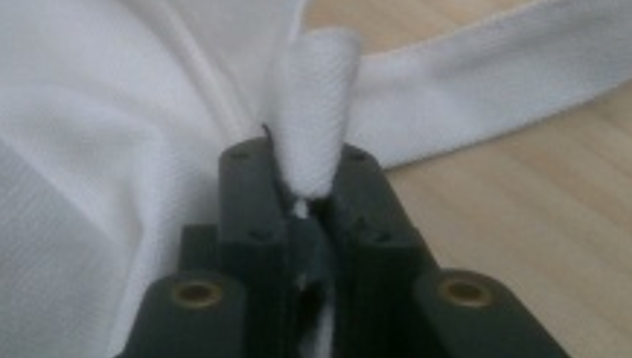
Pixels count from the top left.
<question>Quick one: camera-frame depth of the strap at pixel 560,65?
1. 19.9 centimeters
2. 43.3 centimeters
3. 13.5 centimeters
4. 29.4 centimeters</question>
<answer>3.</answer>
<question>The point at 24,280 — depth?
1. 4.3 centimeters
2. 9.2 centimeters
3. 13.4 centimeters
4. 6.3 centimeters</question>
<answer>2.</answer>
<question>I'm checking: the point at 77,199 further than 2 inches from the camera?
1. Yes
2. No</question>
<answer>1.</answer>
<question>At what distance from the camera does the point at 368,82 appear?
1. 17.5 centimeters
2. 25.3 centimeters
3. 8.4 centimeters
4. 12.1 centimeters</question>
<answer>4.</answer>
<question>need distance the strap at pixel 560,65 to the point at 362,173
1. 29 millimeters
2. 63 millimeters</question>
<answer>2.</answer>
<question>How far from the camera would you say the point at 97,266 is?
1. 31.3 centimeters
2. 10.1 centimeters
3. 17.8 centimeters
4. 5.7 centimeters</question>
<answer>2.</answer>
